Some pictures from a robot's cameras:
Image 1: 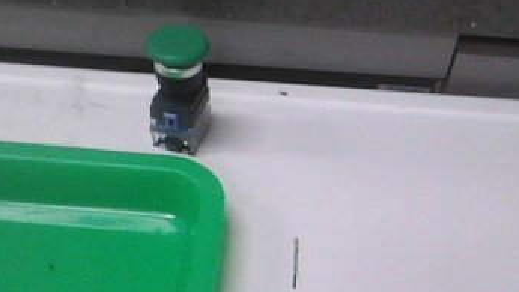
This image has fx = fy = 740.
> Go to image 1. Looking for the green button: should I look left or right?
left
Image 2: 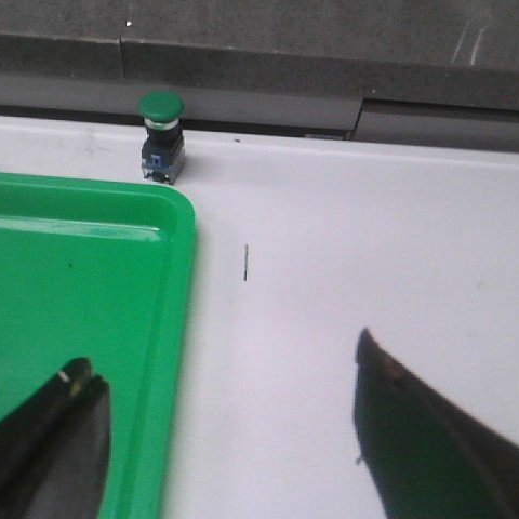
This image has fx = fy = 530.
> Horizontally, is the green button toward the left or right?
left
